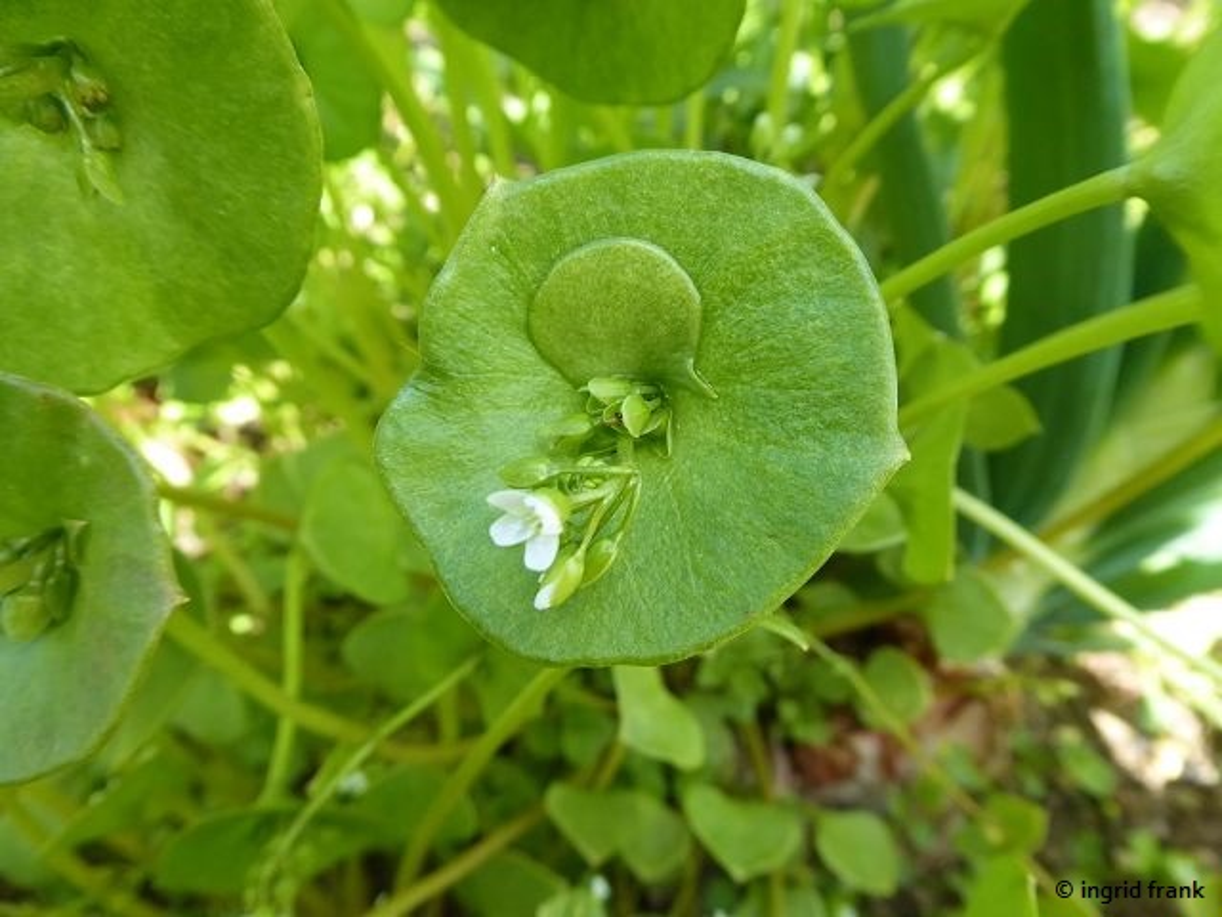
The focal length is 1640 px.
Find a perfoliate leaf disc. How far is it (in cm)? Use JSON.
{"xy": [720, 446], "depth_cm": 12.1}
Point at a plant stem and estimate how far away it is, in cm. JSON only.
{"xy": [1064, 346], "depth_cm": 13.8}
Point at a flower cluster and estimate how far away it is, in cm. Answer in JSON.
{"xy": [581, 488], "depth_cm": 12.1}
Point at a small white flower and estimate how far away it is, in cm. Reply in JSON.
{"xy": [529, 524], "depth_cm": 11.7}
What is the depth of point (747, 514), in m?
0.117
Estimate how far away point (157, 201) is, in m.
0.136
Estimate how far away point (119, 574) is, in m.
0.126
